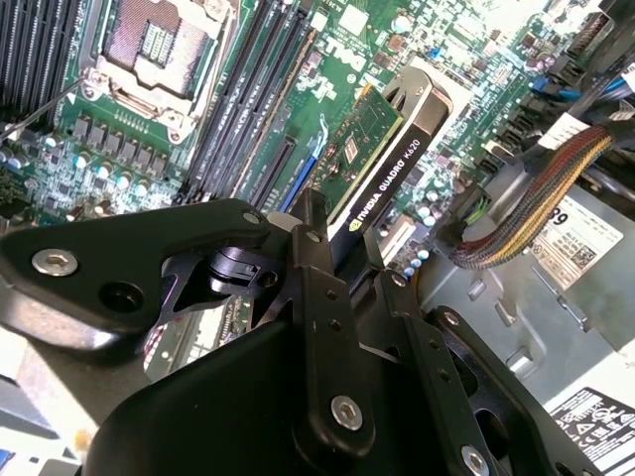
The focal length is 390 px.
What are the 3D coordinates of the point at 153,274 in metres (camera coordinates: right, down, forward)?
(-0.031, 0.007, 0.074)

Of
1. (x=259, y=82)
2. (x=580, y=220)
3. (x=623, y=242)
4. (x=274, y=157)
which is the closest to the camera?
(x=623, y=242)

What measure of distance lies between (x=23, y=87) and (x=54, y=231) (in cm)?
23.7

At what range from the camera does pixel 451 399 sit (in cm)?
7.9

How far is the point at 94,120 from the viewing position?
0.252 metres

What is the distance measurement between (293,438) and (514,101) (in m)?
0.258

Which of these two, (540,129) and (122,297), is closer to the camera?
(122,297)

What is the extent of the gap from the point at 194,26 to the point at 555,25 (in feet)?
0.695

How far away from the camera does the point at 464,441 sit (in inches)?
2.72

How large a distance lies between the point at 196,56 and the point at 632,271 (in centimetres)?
25.3

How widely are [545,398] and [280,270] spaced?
15.0 centimetres

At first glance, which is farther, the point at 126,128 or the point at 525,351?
the point at 126,128

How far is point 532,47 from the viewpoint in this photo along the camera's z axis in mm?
235

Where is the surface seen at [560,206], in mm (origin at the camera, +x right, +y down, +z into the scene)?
(139, -17, 223)

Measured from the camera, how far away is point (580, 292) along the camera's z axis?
7.43 inches

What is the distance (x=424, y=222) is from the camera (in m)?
0.287

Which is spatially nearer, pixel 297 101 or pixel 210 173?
pixel 297 101

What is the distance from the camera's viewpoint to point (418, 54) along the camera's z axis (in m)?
0.237

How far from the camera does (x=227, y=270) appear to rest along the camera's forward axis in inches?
4.17

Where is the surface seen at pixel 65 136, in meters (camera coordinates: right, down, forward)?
(-0.166, -0.067, 0.258)

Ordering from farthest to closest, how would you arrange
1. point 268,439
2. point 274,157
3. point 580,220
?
point 274,157
point 580,220
point 268,439

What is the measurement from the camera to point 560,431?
88 millimetres

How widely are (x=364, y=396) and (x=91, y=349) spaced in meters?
0.047
